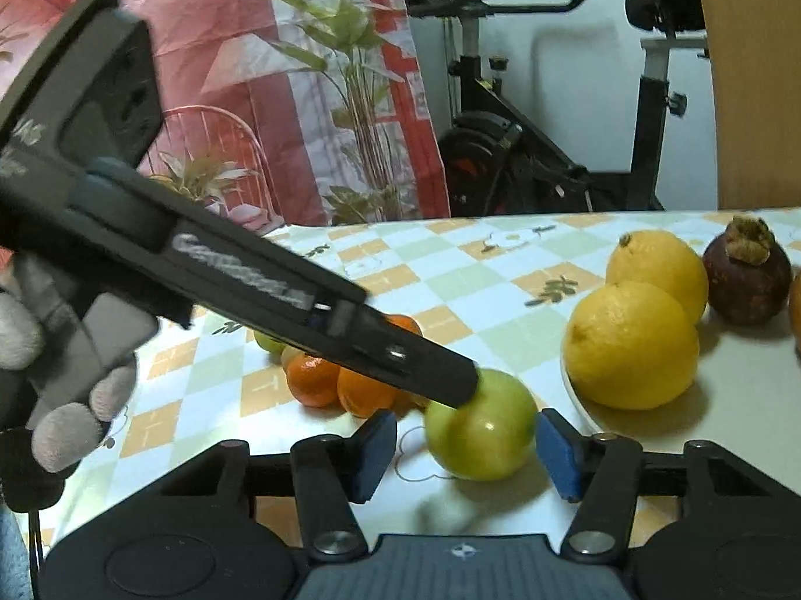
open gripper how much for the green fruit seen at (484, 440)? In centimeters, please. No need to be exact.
Approximately 4 cm.

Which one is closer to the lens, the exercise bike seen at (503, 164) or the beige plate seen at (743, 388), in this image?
The beige plate, I think.

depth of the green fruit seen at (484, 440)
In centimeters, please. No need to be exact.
Estimated at 13 cm.

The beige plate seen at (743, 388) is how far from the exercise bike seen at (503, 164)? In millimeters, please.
Roughly 1051 mm.

